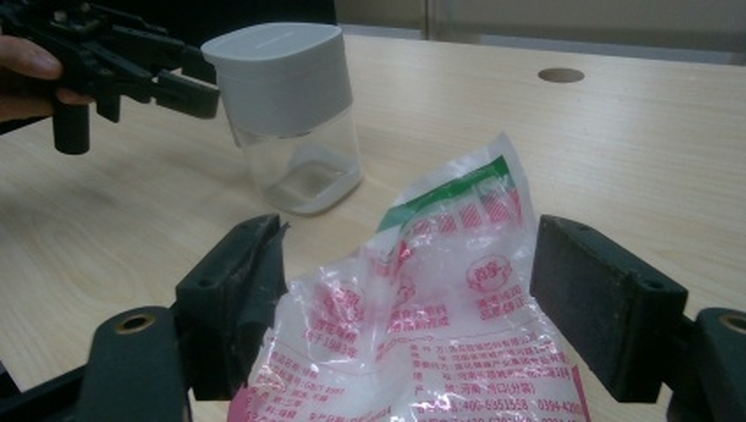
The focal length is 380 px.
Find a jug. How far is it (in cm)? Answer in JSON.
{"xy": [291, 113], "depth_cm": 23.4}
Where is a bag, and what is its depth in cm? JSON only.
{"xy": [440, 291], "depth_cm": 17.3}
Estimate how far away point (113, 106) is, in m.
0.267
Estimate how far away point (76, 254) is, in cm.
27.6
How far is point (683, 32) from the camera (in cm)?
121.2
